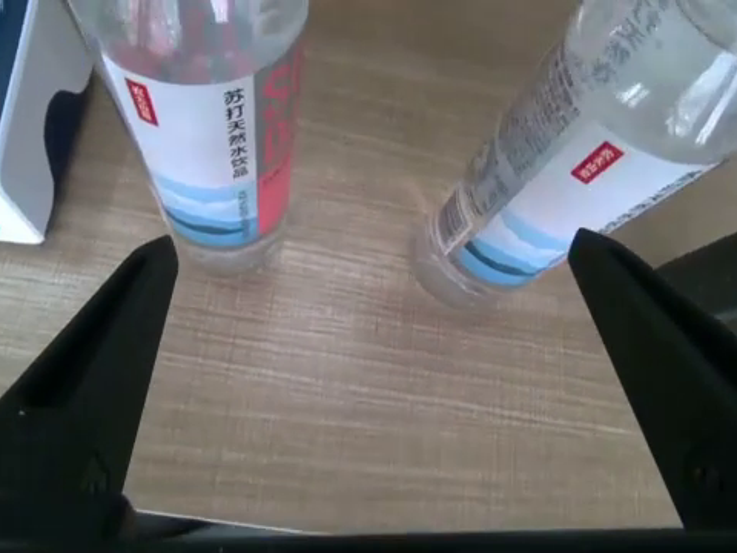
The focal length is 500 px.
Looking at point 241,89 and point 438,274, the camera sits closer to point 241,89.
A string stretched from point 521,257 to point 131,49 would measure 5.9 inches.
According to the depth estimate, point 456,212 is 8.2 inches from the camera.
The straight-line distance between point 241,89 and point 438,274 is 6.0 inches.
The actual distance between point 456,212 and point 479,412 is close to 4.3 inches.
